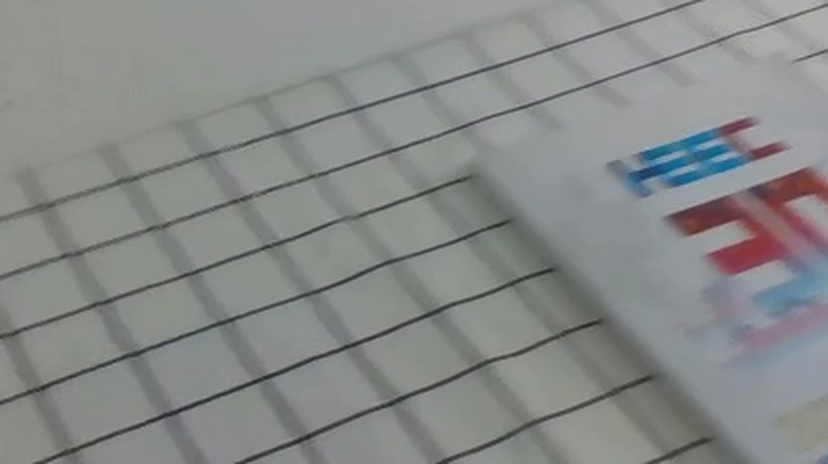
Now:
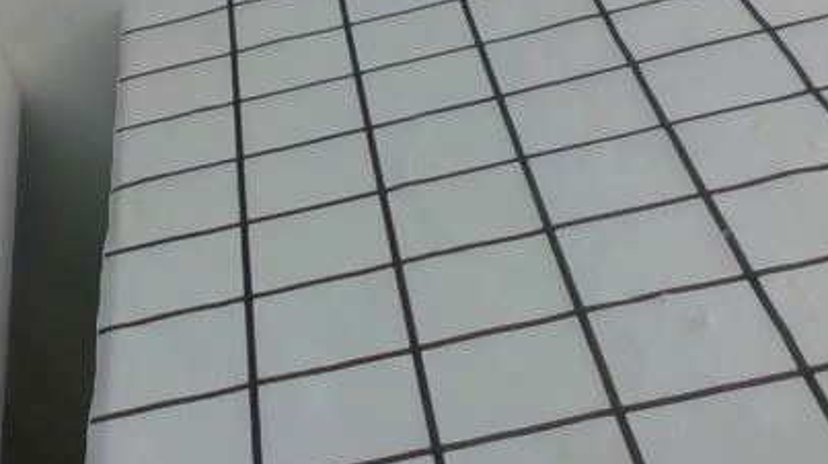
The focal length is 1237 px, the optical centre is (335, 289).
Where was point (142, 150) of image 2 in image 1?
out of view
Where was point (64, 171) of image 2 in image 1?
out of view
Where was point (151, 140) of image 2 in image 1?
out of view
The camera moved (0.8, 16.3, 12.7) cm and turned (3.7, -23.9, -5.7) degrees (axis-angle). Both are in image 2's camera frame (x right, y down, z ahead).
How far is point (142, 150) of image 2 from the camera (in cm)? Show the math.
Match in image 1: out of view, so can't triangulate
Estimated depth ≈ 49.8 cm
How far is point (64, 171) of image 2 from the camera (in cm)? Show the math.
Match in image 1: out of view, so can't triangulate
Estimated depth ≈ 63.3 cm
